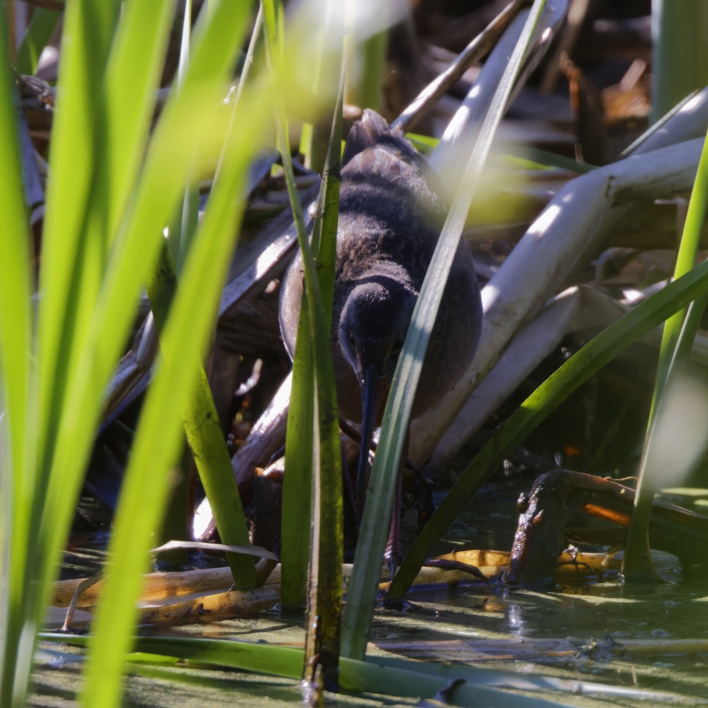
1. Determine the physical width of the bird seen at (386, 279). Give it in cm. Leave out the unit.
6.0
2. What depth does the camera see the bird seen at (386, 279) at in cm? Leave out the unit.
38.2
